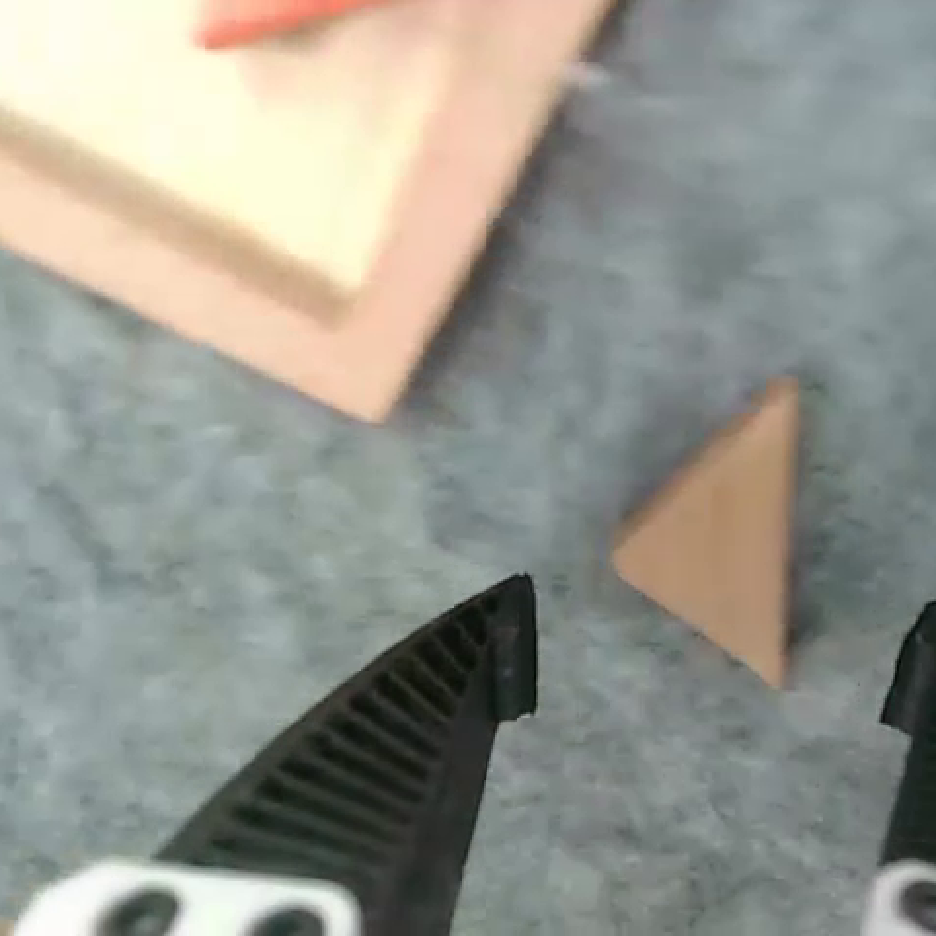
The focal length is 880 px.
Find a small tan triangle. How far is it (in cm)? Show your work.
Position in the image: (702, 550)
Opposite edges: (628, 523), (788, 532)
Span in pixels = √((788 - 628)² + (532 - 523)²) = 160 px
Real span ≈ 2.3 cm
Depth = focal length · real span / span in pixels = 880 · 2.3 / 160 = 12.6 cm
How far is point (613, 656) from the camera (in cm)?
14.9
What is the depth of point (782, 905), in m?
0.175
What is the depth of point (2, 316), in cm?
12.2
